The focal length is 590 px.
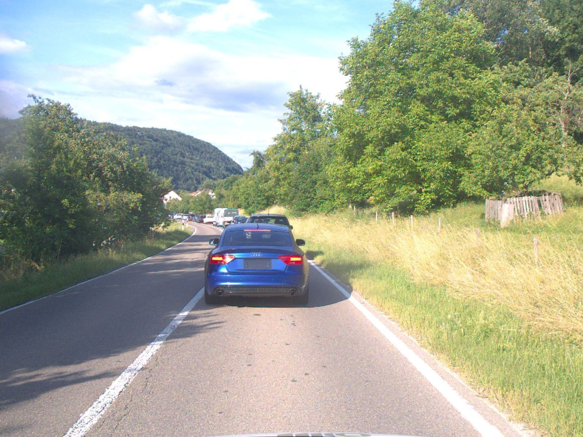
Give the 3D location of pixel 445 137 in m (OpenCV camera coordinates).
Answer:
(7.56, -3.80, 28.78)

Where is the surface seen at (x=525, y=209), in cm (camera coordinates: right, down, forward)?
(881, -30, 2214)

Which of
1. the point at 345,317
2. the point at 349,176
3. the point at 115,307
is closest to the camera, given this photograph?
the point at 345,317

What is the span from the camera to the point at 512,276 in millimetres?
10266

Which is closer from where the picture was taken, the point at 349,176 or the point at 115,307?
the point at 115,307

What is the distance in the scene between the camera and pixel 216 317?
29.6 feet

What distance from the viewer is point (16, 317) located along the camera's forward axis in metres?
9.04

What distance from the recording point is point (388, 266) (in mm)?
16014

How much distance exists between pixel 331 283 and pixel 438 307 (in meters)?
4.93

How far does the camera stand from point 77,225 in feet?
66.3

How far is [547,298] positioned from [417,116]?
23691mm

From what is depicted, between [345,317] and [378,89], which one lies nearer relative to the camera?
[345,317]

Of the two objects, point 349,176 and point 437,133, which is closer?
point 437,133

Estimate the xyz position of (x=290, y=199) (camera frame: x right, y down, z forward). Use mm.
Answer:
(-117, -2042, 66884)

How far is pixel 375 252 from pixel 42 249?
10.8 metres

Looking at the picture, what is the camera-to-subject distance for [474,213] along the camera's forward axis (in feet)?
90.9

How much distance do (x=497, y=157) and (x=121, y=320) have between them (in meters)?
17.3

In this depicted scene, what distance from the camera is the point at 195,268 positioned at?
57.5 ft

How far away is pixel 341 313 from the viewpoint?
31.4 ft

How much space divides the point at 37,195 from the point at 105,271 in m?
5.49

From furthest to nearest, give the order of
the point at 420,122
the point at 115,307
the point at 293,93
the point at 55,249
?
the point at 293,93
the point at 420,122
the point at 55,249
the point at 115,307

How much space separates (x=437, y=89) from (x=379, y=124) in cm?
371

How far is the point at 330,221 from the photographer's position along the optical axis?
1676 inches
